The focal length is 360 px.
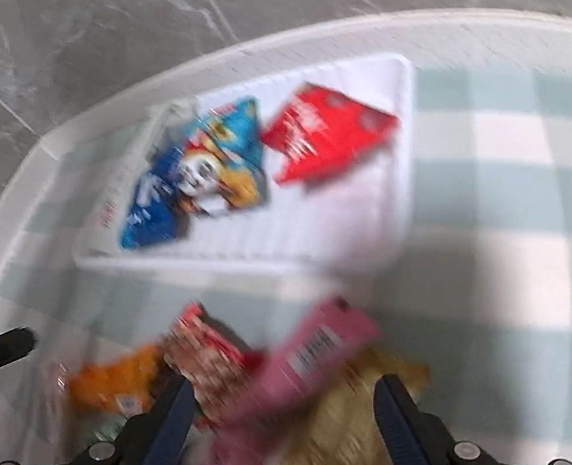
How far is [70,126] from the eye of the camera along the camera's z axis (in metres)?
0.462

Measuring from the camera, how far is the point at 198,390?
15.9cm

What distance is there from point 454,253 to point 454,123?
107 millimetres

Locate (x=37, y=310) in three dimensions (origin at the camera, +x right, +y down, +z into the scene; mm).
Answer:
(-268, 74, 303)

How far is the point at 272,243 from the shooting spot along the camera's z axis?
0.713 feet

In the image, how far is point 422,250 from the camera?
17.5 centimetres

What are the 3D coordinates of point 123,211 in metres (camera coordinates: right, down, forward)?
(-0.130, -0.020, 0.262)

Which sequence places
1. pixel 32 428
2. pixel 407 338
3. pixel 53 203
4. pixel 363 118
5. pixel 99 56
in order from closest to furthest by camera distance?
pixel 407 338
pixel 363 118
pixel 32 428
pixel 99 56
pixel 53 203

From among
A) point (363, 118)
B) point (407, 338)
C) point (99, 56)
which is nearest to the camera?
point (407, 338)

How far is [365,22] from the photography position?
0.245 meters

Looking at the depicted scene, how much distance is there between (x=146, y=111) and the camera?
394 mm

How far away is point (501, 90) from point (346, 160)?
0.154 meters

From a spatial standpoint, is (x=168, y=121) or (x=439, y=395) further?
(x=168, y=121)

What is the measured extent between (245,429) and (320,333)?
0.171 feet

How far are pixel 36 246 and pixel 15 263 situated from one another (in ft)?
0.203

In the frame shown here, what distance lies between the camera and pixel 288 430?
0.127 metres

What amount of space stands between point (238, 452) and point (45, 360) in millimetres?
241

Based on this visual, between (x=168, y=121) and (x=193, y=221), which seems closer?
(x=193, y=221)

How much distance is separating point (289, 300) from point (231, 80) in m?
0.239

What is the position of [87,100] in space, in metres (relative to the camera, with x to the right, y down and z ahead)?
(-0.275, -0.196, 0.416)

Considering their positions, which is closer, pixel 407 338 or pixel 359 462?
pixel 359 462

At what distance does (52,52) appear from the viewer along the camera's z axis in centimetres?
34.0

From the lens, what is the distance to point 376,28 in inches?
9.41
